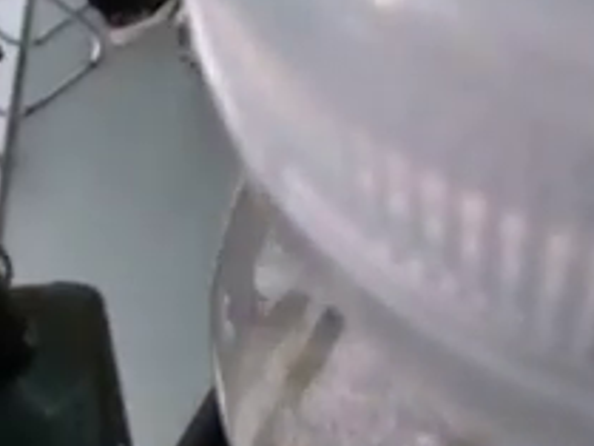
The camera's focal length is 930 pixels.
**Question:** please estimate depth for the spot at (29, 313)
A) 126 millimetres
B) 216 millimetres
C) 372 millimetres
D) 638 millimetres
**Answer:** D)

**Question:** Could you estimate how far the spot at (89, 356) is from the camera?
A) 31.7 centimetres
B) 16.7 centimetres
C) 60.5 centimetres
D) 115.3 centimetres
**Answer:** C)

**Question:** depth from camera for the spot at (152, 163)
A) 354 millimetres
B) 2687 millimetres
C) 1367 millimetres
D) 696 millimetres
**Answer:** B)

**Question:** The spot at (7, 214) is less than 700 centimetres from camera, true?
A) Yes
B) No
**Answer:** A)

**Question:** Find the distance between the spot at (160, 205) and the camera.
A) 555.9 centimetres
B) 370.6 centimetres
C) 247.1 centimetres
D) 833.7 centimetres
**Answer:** C)

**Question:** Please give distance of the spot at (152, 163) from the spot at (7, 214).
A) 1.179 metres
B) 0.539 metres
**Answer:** B)

